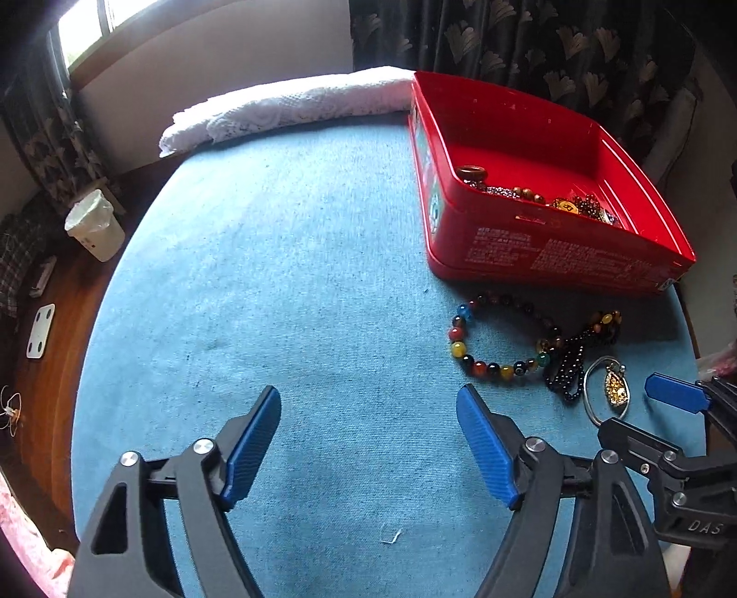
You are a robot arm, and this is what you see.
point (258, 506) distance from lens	0.107 meters
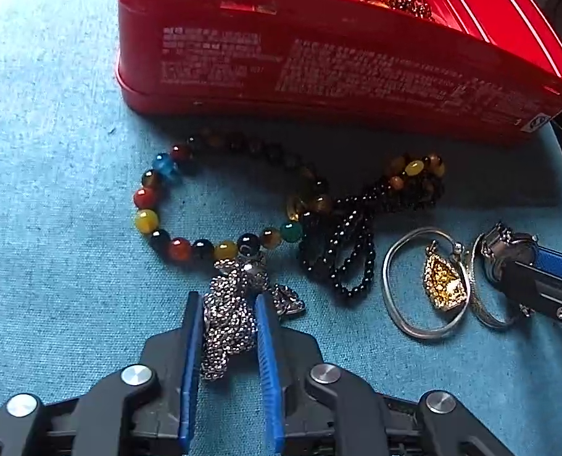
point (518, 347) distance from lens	0.160 meters
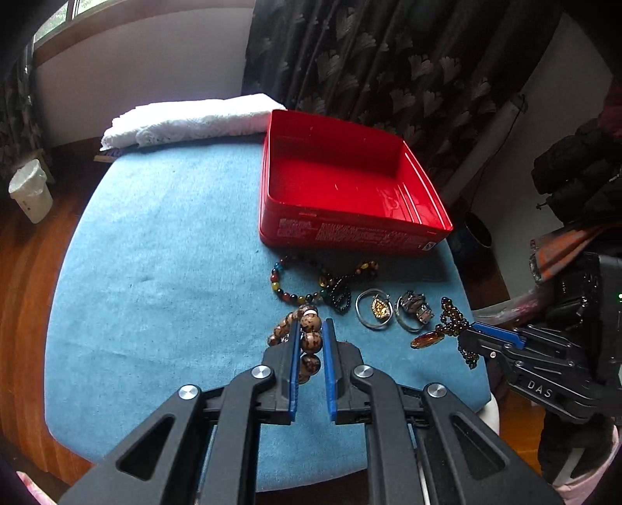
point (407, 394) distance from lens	0.067 meters
